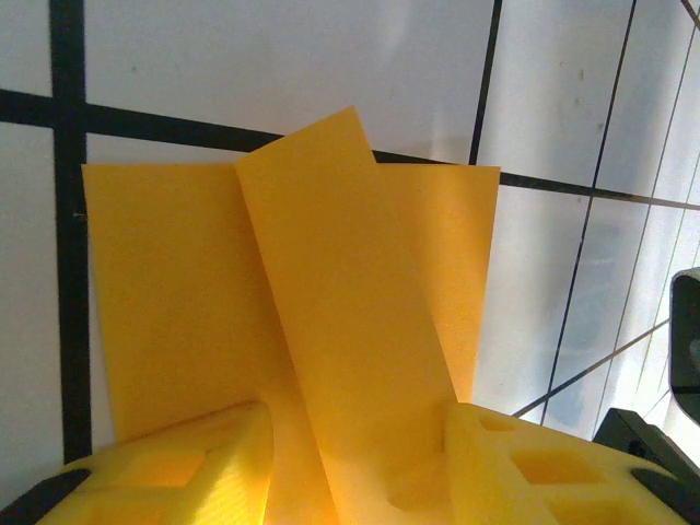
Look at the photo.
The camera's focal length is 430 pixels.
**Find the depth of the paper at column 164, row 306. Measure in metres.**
0.073m.

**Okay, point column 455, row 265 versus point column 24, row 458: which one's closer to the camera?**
Point column 24, row 458.

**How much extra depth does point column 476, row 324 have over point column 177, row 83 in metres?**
0.068m.

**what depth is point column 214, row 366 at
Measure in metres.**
0.082m.

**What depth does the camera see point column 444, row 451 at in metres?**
0.086m.

